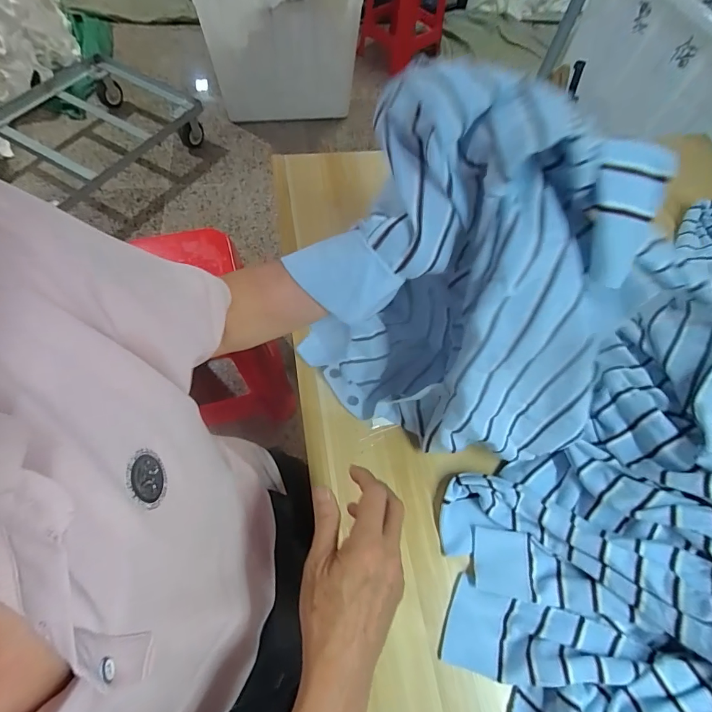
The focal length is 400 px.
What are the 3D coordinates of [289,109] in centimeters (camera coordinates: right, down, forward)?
(-30.0, -110.9, 178.1)

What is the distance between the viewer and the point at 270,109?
174.4 centimetres

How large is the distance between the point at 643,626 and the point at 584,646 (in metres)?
0.07

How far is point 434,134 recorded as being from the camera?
330 mm

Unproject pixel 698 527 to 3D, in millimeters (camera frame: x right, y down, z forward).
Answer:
(348, 174, 403)

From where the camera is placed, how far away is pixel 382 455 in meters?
0.54

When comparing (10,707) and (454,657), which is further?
(454,657)

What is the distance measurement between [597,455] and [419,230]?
1.147 feet

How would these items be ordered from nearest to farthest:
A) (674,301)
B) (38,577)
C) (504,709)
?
(38,577)
(504,709)
(674,301)

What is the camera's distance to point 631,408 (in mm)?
469

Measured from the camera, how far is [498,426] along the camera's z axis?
0.47m

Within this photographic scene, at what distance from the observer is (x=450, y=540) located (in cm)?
48.6

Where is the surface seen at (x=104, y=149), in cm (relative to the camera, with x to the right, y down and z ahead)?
(-112.8, -92.8, 177.7)

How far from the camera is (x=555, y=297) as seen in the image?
385mm

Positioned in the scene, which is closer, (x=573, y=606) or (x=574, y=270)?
(x=574, y=270)

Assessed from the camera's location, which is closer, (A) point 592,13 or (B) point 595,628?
(B) point 595,628

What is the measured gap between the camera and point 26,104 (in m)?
1.54

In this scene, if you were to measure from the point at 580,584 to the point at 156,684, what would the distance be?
42.9cm

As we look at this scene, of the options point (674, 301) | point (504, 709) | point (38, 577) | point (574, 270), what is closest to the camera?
point (38, 577)

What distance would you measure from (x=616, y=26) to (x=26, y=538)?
1.55m

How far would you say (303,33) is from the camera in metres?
1.50

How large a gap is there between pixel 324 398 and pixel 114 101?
80.93 inches

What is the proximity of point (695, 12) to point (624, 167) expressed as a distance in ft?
3.42
